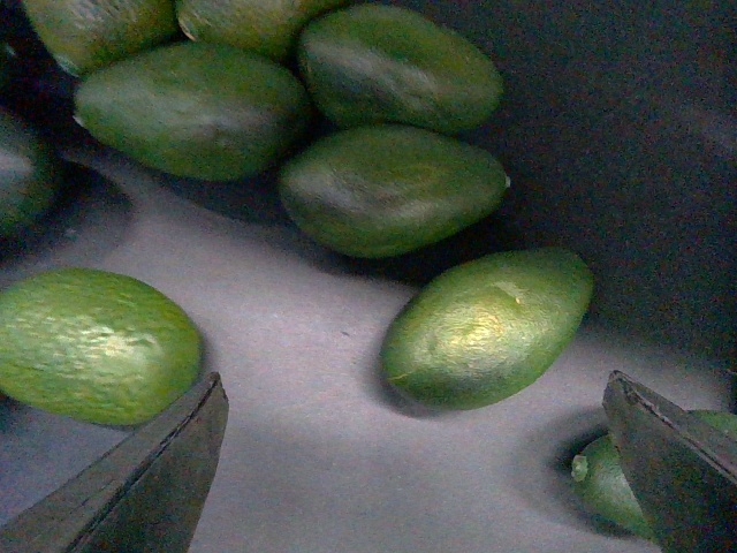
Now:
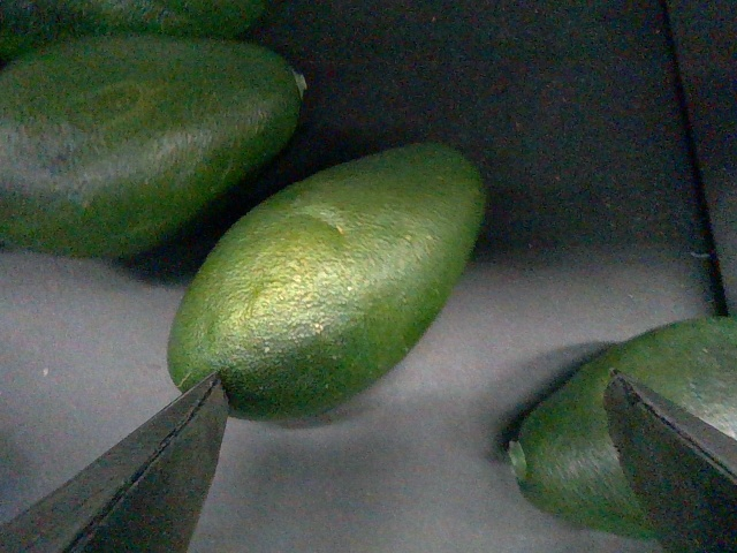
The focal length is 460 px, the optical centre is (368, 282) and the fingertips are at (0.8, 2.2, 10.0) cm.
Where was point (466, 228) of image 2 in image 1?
[583, 312]
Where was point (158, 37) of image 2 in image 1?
[437, 135]
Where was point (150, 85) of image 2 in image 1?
[437, 168]
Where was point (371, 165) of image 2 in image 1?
[534, 258]
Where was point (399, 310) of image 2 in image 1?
[544, 355]
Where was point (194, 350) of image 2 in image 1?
[419, 358]
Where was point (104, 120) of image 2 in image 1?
[409, 183]
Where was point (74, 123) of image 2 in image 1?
[394, 182]
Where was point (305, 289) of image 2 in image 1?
[498, 334]
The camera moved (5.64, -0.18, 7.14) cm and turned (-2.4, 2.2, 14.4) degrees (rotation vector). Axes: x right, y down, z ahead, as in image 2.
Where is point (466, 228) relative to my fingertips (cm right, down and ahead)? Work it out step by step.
Same point in image 1: (583, 312)
Lens distortion: small
With the camera's turn undone = (583, 312) rotated by (2.4, -2.2, -14.4) degrees = (560, 241)
Disparity in x = 560 - 466 = 94 px
Pixels from centre = 560 - 368 = 192 px
Depth = (focal length × move right - pixels from centre × move ahead) / disparity = (460 × 5.64 - 192 × 7.14) / 94 = (2594.4 - 1370.88) / 94 = 1223.52 / 94 = 13.0 cm
Right of the camera = (x - centre x) × depth / focal length = (466 - 368) × 13.0 / 460 = 2.8 cm
Down from the camera = (y - centre y) × depth / focal length = (228 - 282) × 13.0 / 460 = -1.5 cm
Offset = (right, down, depth) - fingertips = (2.8, -1.5, 13.0) - (0.8, 2.2, 10.0) = (2.0, -3.7, 3.0) cm
Between the fingers? no
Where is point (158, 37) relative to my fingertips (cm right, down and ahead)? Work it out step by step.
Same point in image 1: (437, 135)
Lens distortion: small
With the camera's turn undone = (437, 135) rotated by (2.4, -2.2, -14.4) degrees = (379, 104)
Disparity in x = 379 - 158 = 221 px
Pixels from centre = 379 - 368 = 11 px
Depth = (focal length × move right - pixels from centre × move ahead) / disparity = (460 × 5.64 - 11 × 7.14) / 221 = (2594.4 - 78.54) / 221 = 2515.86 / 221 = 11.4 cm
Right of the camera = (x - centre x) × depth / focal length = (158 - 368) × 11.4 / 460 = -5.2 cm
Down from the camera = (y - centre y) × depth / focal length = (37 - 282) × 11.4 / 460 = -6.1 cm
Offset = (right, down, depth) - fingertips = (-5.2, -6.1, 11.4) - (0.8, 2.2, 10.0) = (-6.0, -8.3, 1.4) cm
Between the fingers? no
